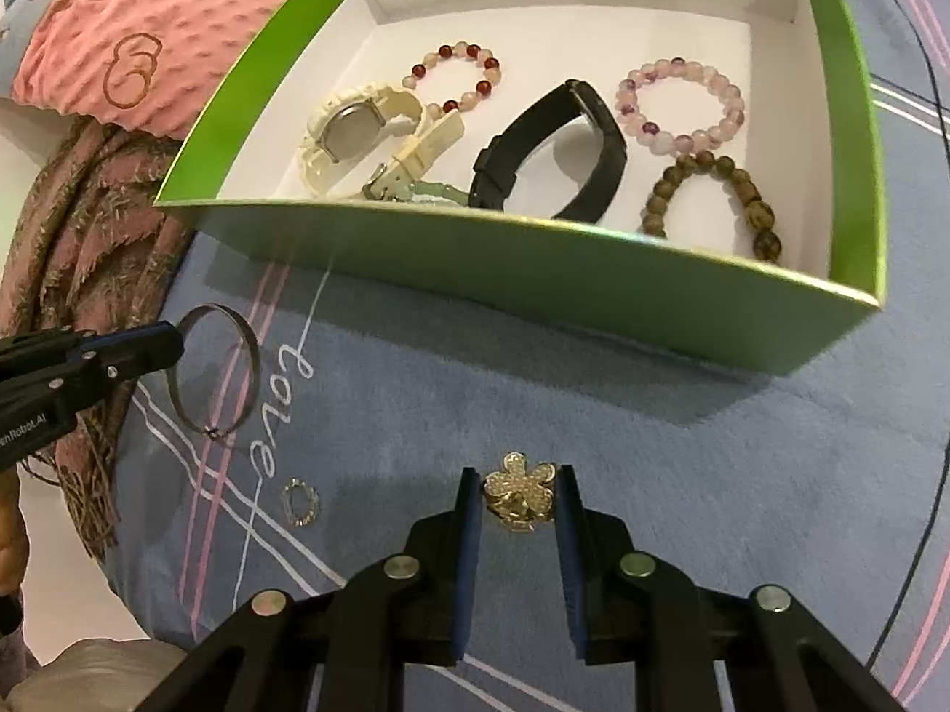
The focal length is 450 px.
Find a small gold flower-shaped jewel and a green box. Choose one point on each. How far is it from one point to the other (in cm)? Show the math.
Small gold flower-shaped jewel: at (518, 496), depth: about 12.4 cm
Green box: at (728, 309), depth: about 9.5 cm
Offset across the image: about 7.0 cm
Depth offset = 12.4 - 9.5 = 2.9 cm
Total distance = sqrt(offset across the image^2 + depth offset^2) = sqrt(7.0^2 + 2.9^2) = 7.6 cm
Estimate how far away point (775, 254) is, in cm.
13.1
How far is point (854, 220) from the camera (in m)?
0.080
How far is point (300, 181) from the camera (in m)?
0.215
